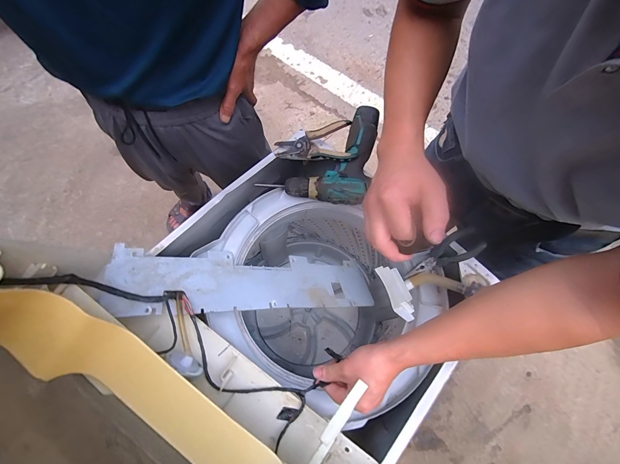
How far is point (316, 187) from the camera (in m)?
0.556
